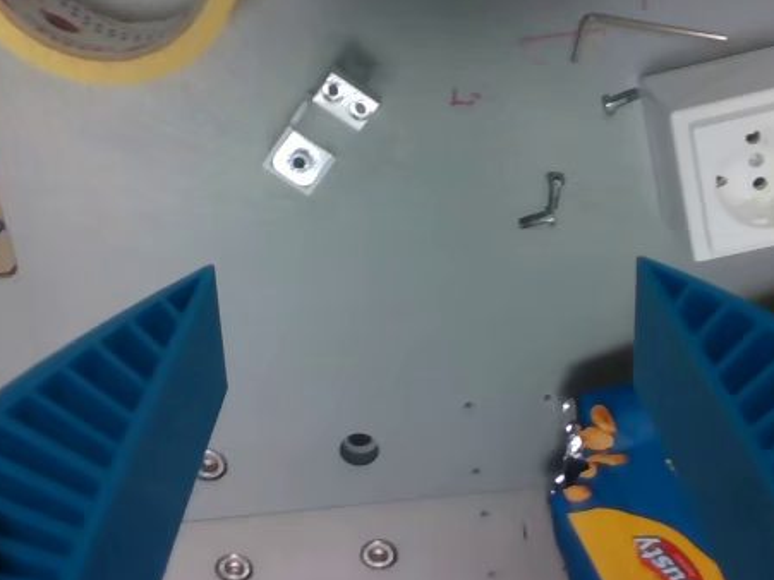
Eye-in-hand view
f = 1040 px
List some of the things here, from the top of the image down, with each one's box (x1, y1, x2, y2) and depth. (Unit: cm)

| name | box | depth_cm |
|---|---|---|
| metal bracket | [264, 72, 381, 196] | 39.8 |
| small metal screw | [602, 89, 642, 117] | 41.5 |
| small metal screw | [197, 450, 228, 482] | 48.4 |
| small metal screw | [360, 539, 398, 570] | 50.1 |

